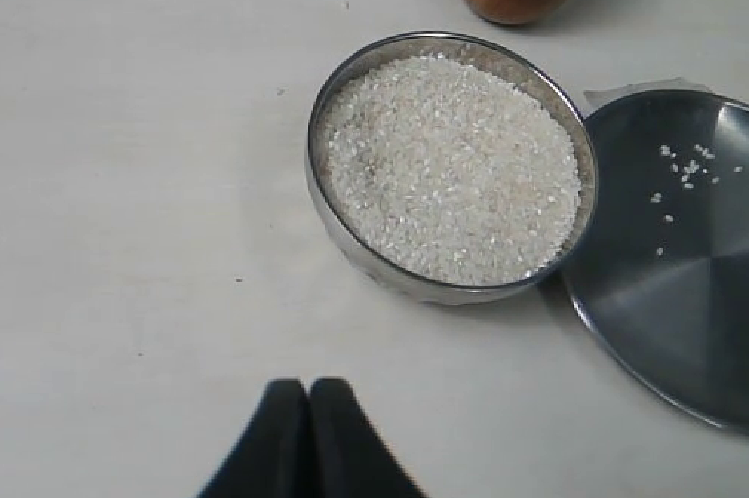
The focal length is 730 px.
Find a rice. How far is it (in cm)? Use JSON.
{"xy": [451, 171], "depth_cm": 35.6}
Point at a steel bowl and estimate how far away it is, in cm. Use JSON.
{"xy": [470, 51], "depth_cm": 37.0}
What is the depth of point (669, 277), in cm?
38.9
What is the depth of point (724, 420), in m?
0.36
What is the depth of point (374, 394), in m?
0.35
